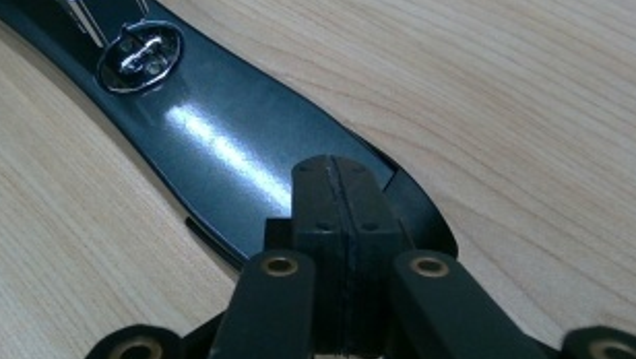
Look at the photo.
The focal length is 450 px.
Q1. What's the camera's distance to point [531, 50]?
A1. approx. 15.3 cm

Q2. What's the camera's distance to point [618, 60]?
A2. approx. 15.0 cm

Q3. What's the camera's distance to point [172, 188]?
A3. approx. 12.3 cm

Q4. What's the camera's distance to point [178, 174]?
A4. approx. 12.4 cm

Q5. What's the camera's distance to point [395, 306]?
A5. approx. 6.9 cm

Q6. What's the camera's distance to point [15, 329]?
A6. approx. 11.8 cm

